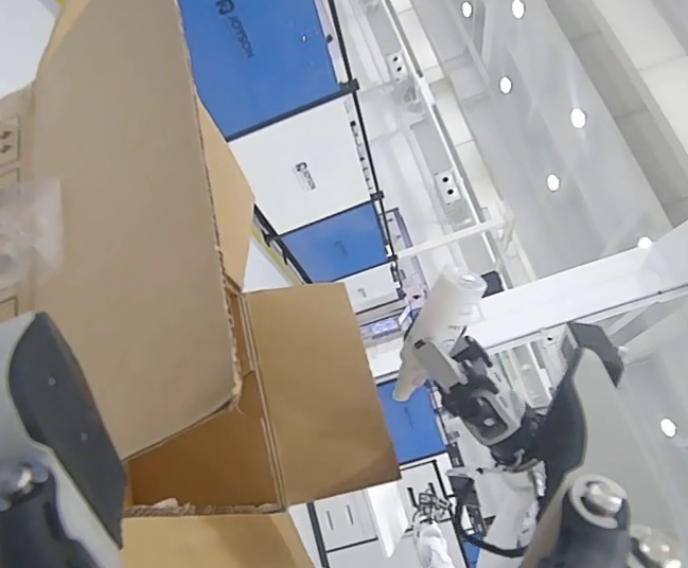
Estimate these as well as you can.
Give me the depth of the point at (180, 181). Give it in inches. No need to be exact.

7

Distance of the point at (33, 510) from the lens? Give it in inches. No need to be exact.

3

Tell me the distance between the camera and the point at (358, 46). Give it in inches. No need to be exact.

253

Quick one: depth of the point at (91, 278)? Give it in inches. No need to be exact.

8

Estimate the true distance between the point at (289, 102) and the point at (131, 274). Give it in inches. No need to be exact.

128

